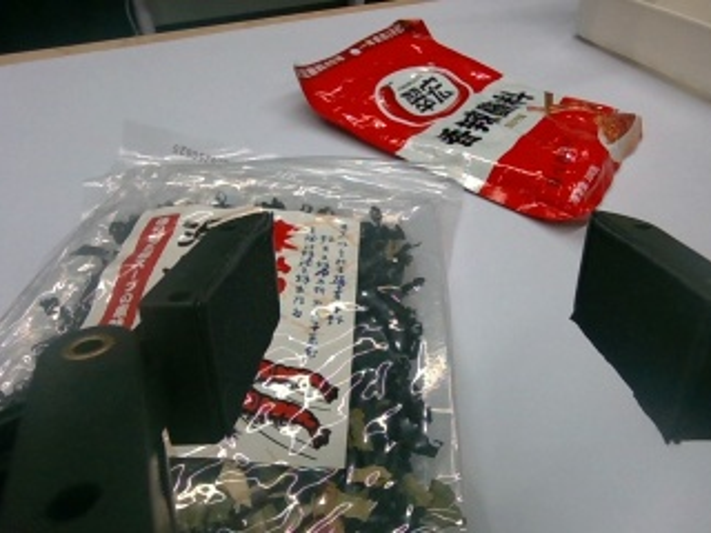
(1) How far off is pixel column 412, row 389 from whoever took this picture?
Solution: ~16.8cm
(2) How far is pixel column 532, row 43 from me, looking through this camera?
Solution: ~45.0cm
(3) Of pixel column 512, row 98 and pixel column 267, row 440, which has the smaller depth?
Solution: pixel column 267, row 440
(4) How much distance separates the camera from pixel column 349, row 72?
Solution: ~35.1cm
